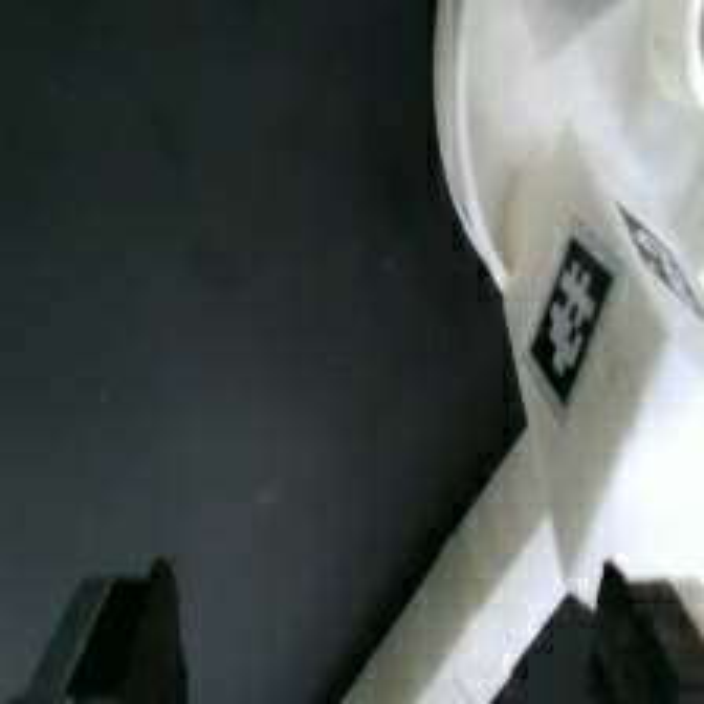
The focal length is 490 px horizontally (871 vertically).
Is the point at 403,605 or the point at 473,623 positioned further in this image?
the point at 403,605

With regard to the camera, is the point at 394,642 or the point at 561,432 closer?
the point at 561,432

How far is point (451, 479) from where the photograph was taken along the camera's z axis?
0.652 feet

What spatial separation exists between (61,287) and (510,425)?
16.7 centimetres

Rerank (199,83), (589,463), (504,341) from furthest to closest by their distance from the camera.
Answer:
(504,341) → (199,83) → (589,463)

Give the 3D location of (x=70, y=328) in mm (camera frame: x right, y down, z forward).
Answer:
(-101, -4, 175)

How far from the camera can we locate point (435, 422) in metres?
0.193

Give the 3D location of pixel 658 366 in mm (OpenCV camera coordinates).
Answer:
(57, 2, 94)

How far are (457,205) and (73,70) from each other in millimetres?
124

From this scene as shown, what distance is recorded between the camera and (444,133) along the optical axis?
0.503 ft

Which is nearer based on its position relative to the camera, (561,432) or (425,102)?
(561,432)

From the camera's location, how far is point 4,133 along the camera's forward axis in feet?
0.527

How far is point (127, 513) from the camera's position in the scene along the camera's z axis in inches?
7.54

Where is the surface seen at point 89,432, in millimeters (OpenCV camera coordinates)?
(-98, 18, 183)

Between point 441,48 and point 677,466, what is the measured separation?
0.306ft

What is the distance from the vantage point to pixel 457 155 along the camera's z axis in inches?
5.75

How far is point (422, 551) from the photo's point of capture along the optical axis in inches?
8.06

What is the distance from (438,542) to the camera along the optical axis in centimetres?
20.4

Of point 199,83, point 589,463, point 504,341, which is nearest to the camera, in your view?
point 589,463

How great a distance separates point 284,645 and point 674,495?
154 millimetres

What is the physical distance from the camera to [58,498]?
0.188 m

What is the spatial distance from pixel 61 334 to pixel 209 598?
0.079m

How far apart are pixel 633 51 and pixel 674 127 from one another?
0.072ft
